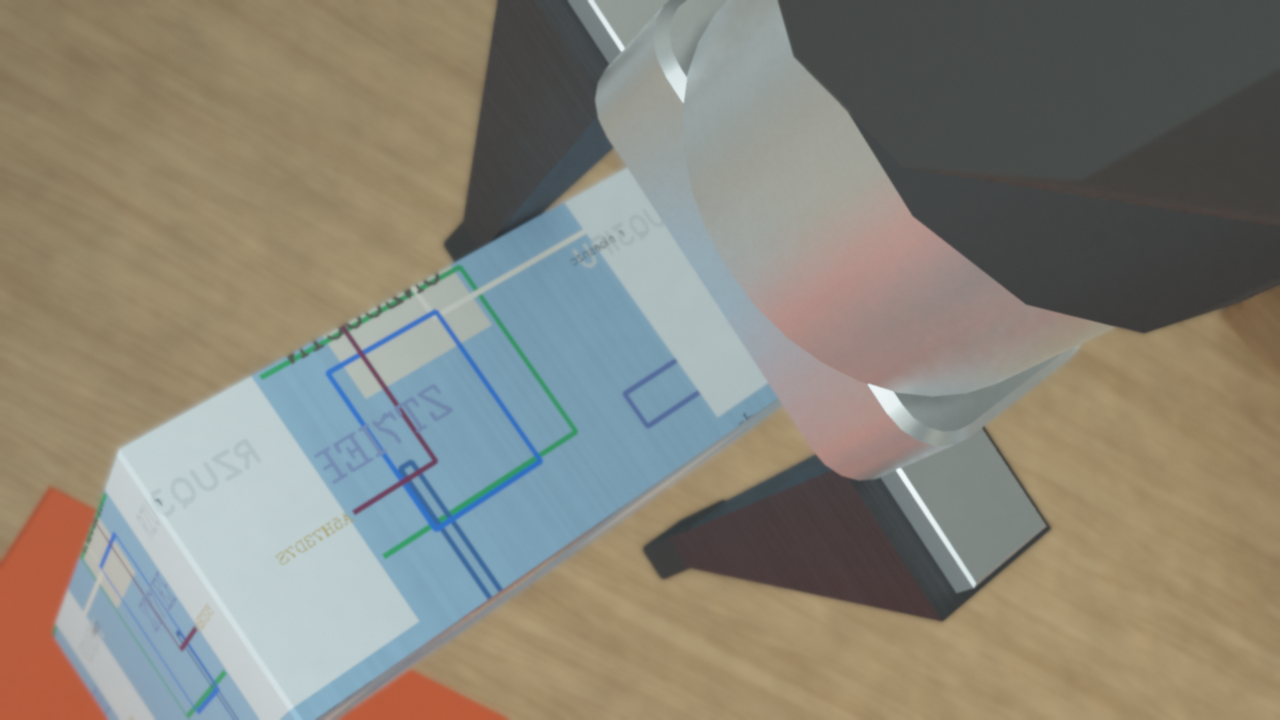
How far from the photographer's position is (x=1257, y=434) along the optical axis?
2.41 meters

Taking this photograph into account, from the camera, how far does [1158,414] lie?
2.34 m

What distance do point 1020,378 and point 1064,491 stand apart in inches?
77.65

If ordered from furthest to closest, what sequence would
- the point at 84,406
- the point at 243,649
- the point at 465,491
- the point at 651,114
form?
the point at 84,406
the point at 465,491
the point at 243,649
the point at 651,114

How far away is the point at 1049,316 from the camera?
223 millimetres

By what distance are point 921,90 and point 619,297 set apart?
20.7cm

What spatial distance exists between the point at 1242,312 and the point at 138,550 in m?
2.42

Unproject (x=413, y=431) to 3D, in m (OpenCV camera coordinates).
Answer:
(-0.044, 0.014, 0.330)

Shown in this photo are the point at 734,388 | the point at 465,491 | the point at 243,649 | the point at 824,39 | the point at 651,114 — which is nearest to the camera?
the point at 824,39

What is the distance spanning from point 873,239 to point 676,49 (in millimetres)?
55

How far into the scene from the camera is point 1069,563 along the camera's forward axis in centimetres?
211.0

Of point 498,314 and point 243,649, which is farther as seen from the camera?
point 498,314

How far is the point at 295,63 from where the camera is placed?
1.97 meters

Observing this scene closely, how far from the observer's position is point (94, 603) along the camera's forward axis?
38.0cm

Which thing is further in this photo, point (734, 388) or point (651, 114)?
point (734, 388)

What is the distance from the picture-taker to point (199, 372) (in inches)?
67.04

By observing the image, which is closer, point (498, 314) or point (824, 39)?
point (824, 39)

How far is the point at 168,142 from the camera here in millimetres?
1833

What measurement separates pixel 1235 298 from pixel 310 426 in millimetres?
176

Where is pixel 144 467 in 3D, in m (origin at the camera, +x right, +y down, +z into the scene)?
(-0.090, 0.019, 0.308)

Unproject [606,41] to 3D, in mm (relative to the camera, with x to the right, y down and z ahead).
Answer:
(-6, -54, 289)

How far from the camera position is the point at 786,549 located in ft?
1.05

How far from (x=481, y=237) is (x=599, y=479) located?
0.06m
